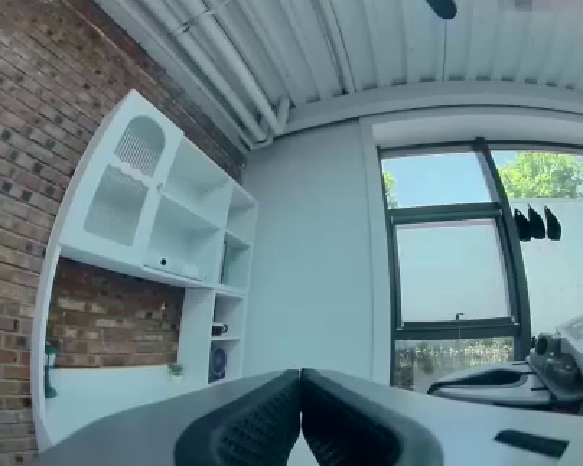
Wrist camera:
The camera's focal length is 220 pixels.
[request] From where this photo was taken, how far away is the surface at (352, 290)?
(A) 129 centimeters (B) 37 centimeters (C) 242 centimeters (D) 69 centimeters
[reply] (A)
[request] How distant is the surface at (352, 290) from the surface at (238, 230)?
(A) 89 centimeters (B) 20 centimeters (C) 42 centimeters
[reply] (A)
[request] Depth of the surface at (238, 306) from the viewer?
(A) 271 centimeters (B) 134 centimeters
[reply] (B)
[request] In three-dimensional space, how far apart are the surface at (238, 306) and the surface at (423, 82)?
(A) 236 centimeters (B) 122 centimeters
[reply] (A)
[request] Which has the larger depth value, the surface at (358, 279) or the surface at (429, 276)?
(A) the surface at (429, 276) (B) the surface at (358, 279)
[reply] (A)
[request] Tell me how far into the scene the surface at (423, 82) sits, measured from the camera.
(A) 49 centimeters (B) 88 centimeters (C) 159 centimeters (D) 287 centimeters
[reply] (C)
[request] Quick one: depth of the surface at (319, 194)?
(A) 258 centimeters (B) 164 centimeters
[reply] (B)
